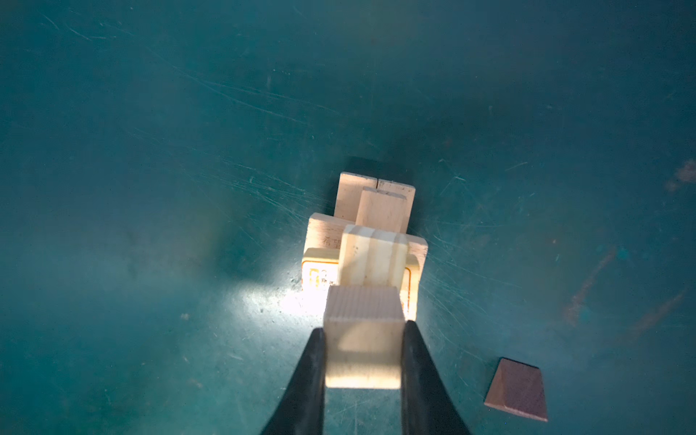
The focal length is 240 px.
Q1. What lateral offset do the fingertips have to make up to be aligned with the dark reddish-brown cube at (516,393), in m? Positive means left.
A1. -0.119

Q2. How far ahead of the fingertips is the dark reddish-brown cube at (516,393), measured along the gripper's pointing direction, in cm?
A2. 3.3

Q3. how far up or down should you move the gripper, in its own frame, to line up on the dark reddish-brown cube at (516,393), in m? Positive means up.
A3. -0.104

